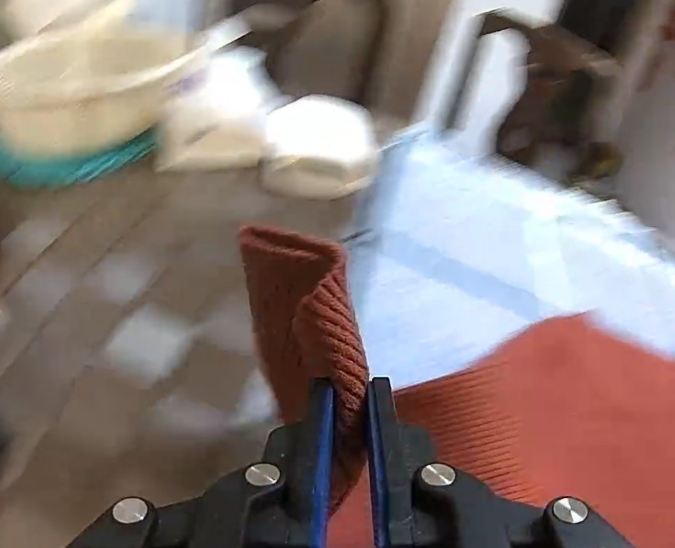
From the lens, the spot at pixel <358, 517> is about 6.0 inches away.
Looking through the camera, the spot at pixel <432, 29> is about 33.6 inches away.
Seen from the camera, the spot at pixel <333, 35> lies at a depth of 27.2 inches.
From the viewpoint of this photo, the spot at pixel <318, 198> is 13.9 inches away.
